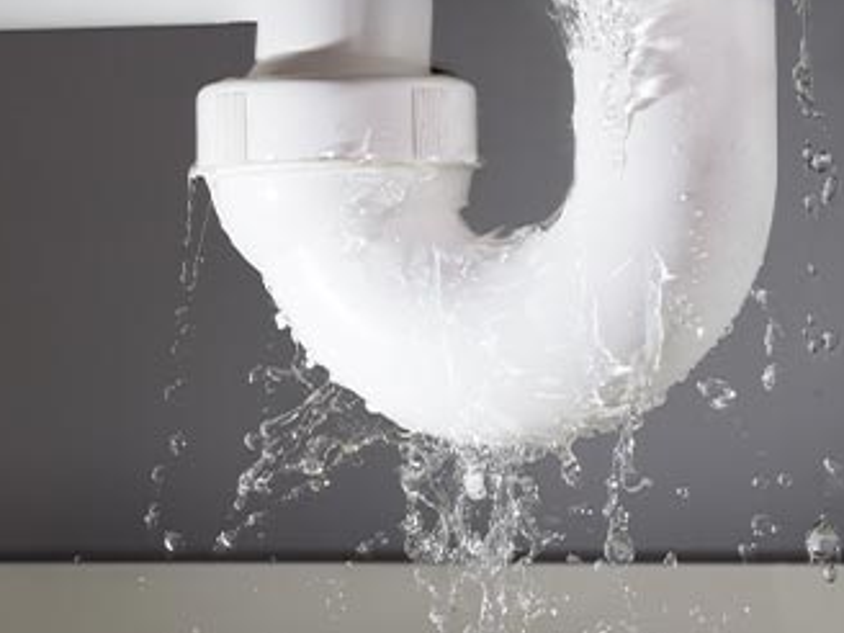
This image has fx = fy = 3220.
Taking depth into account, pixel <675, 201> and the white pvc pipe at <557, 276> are 1.2 inches apart.
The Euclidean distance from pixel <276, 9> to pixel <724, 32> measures 4.1 inches.
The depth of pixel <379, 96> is 27.4 inches.
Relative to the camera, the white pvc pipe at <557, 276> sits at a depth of 27.4 inches.
